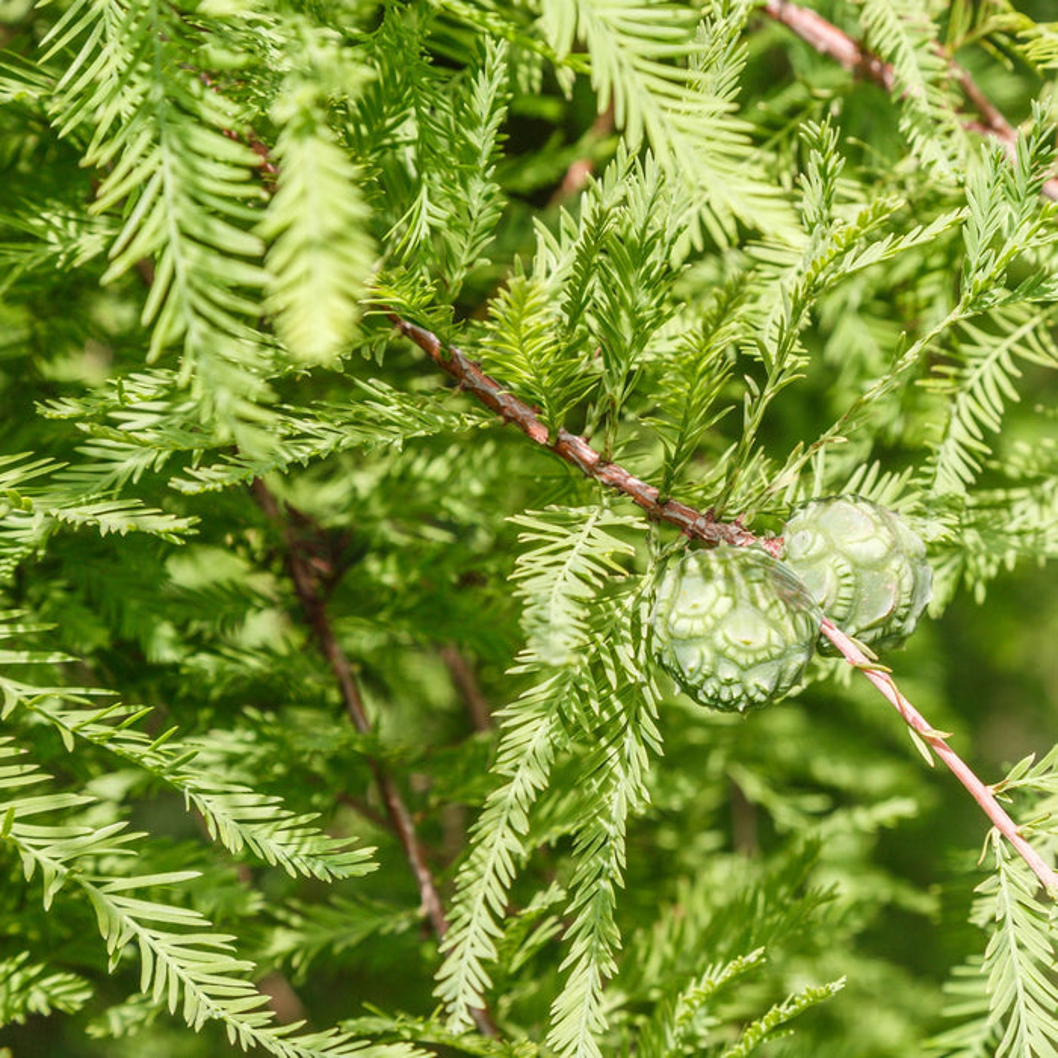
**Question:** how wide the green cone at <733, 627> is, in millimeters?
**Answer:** 25 millimeters

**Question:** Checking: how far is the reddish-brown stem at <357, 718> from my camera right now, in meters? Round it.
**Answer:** 0.28 meters

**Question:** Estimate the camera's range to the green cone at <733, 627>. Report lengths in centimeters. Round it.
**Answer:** 20 centimeters

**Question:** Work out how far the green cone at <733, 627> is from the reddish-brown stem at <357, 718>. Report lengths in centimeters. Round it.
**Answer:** 11 centimeters

